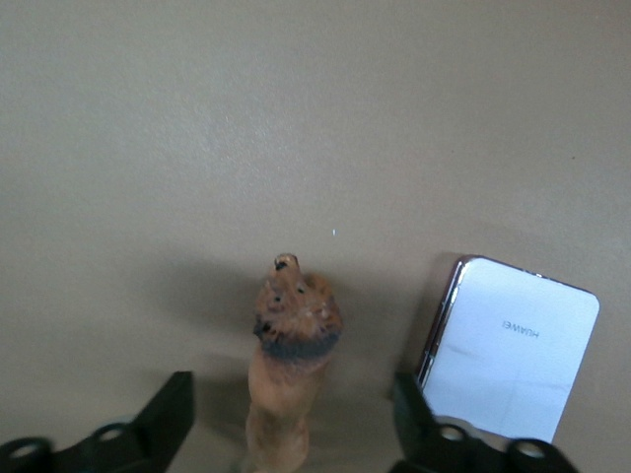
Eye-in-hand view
Along the viewing direction, how far away is point <382, 326>, in centimetres? No need to be exact. Reply in plain English. -> The distance between the lens and point <382, 326> is 20 centimetres.
What's the range from the camera to point <273, 135>, in centimetres? No need to be exact. Reply in plain English. -> Point <273, 135> appears at a camera distance of 19 centimetres.
Point <420, 38> is how far from the camera, in centimetres? No need to be exact. Reply in plain English. -> The z-distance from the camera to point <420, 38> is 19 centimetres.
I need to know: is point <421, 199> over 9 centimetres from the camera? Answer yes or no. -> yes
